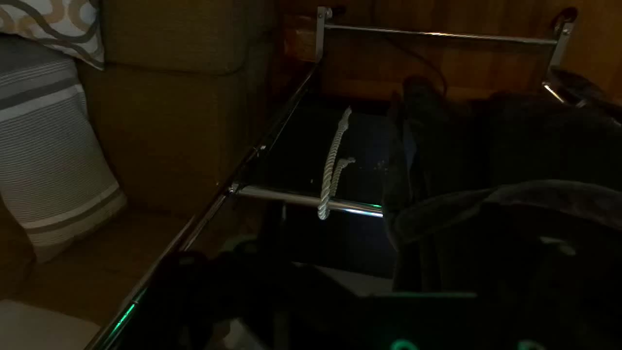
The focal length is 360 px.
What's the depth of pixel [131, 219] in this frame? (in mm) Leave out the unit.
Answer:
1214
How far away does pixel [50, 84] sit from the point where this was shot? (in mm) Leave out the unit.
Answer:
957
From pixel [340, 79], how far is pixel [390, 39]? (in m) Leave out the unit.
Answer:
0.216
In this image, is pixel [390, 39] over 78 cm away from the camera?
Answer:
Yes
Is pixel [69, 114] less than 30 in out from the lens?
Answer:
No
